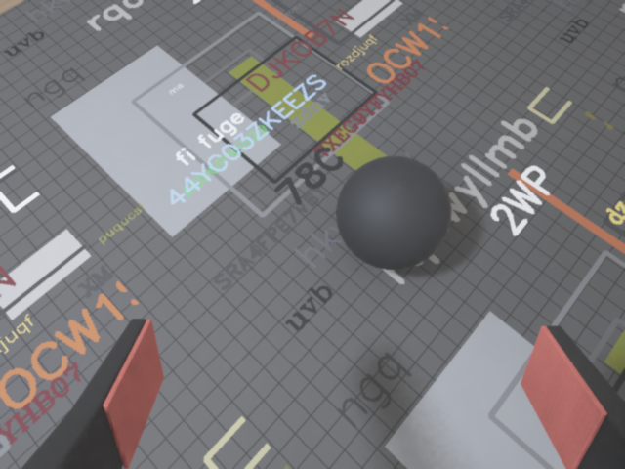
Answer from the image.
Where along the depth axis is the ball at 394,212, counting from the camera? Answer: 18.4 cm
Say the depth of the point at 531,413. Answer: 20.0 cm
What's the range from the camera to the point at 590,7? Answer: 31.4 cm
